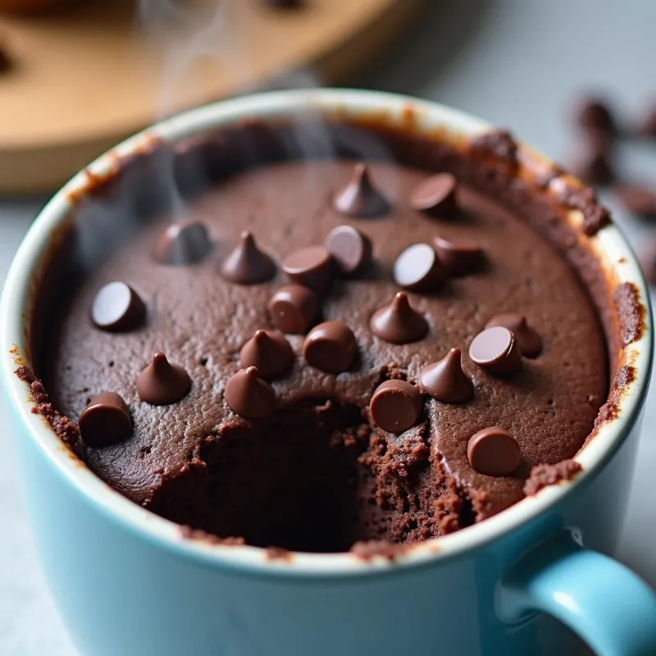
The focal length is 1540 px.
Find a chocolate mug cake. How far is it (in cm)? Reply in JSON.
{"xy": [328, 334], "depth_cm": 21.4}
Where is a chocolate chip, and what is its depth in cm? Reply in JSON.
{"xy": [105, 420], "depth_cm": 20.6}
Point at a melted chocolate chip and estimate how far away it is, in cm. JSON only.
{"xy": [395, 406], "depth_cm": 21.0}
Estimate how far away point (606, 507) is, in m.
0.201
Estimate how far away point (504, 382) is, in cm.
21.3
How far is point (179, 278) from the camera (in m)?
0.228
